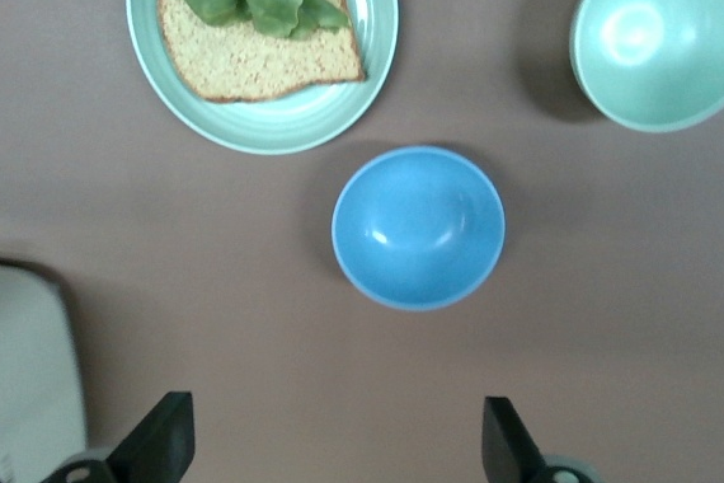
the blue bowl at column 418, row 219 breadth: 138 millimetres.
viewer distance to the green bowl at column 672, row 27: 373 millimetres.
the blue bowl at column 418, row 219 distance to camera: 429 millimetres.
